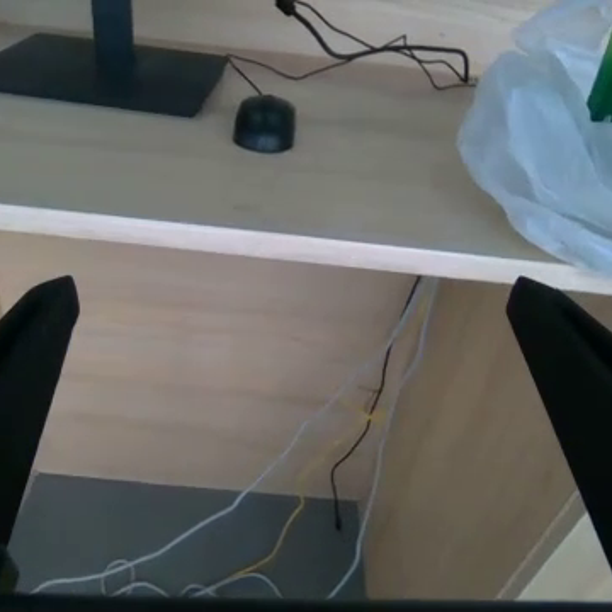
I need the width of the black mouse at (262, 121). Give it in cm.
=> 4.6 cm
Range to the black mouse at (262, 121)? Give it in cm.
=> 42.1 cm
